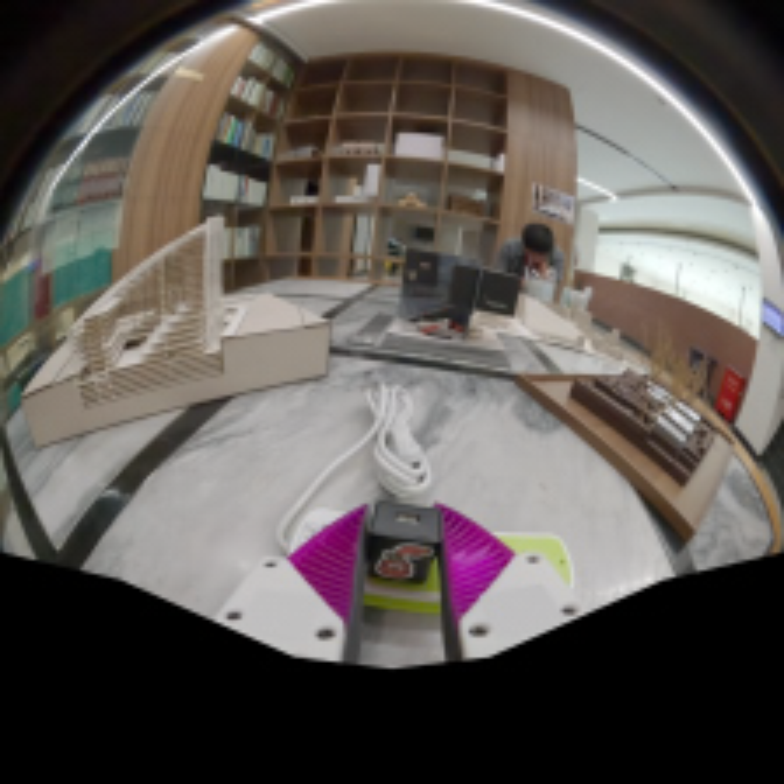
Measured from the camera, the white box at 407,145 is 219.3cm away.
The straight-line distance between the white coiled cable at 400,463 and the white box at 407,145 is 308.3cm.
